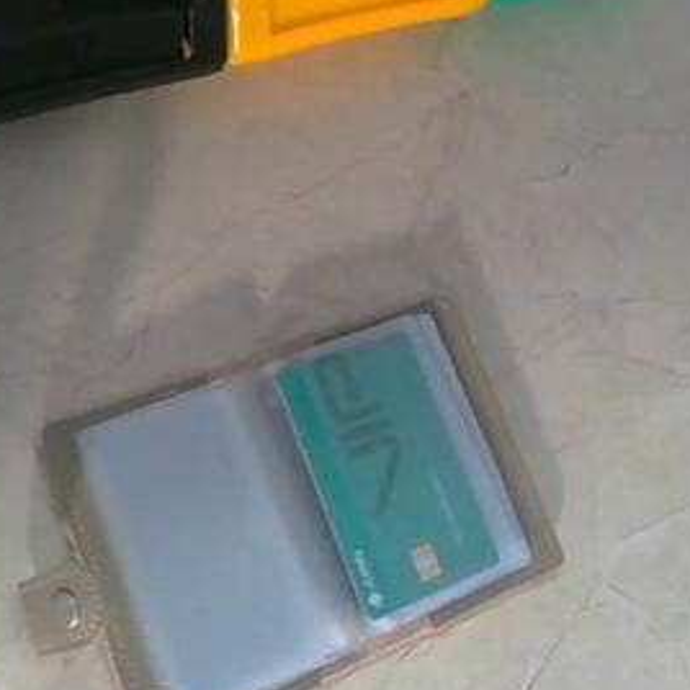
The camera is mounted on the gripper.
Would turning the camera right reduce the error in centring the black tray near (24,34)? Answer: no
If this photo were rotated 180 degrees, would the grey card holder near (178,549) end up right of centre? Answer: yes
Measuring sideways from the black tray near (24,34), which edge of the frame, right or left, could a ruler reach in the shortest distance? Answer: left
